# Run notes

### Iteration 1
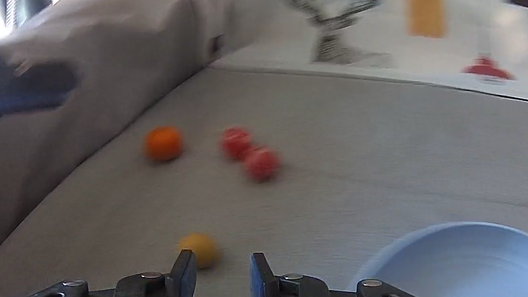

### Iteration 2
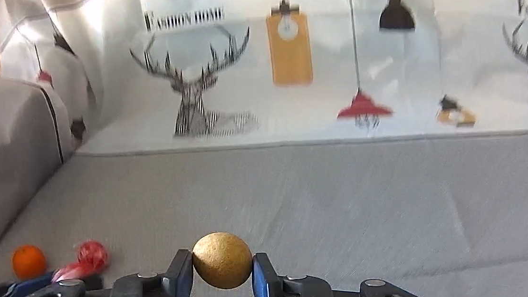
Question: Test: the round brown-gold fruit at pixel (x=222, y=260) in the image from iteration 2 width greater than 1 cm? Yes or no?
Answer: yes

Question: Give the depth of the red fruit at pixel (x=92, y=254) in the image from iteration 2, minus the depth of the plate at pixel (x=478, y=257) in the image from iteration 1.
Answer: 13 cm

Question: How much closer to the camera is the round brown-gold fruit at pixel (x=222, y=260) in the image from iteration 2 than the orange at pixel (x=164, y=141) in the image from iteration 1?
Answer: 24 cm

